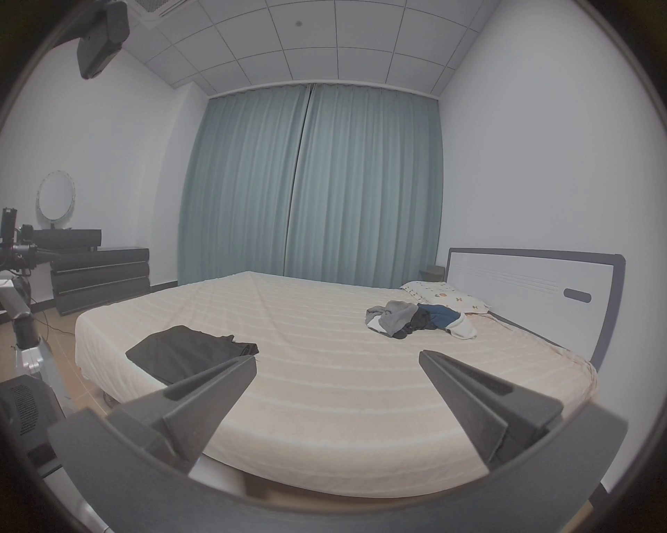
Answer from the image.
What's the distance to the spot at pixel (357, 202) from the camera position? Looks like 1.9 m.
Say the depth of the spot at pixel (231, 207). Estimated at 1.9 m.
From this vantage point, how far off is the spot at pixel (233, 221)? It's 1.9 m away.
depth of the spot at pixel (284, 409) I'd say 0.3 m.
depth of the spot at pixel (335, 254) I'd estimate 1.9 m.
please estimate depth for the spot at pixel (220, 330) 0.5 m from the camera.
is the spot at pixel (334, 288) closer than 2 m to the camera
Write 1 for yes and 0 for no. 1
